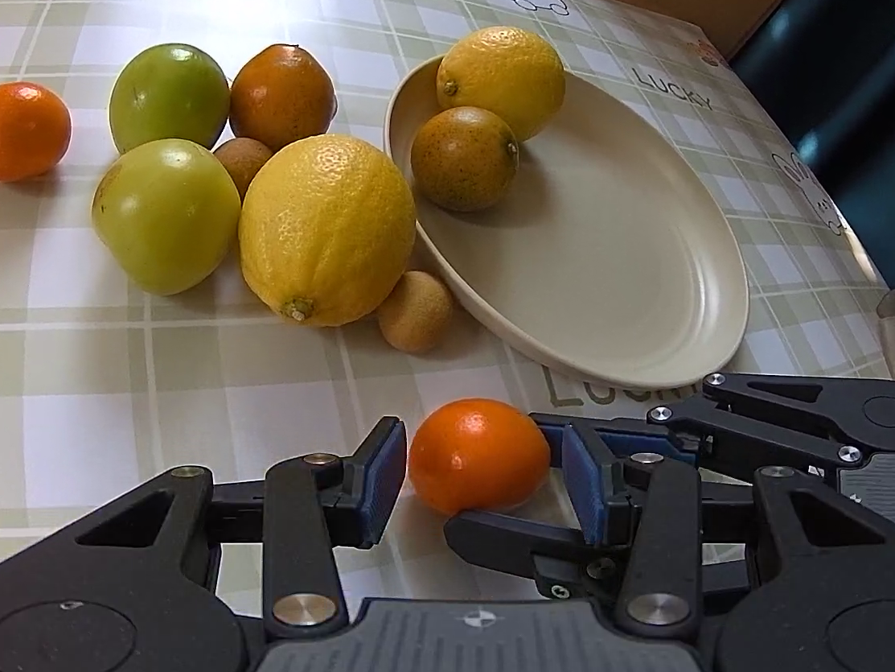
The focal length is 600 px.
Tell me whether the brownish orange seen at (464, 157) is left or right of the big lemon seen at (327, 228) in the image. right
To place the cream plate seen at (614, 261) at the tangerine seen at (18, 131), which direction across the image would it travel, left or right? left
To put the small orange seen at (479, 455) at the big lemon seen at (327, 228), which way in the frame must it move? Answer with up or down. up
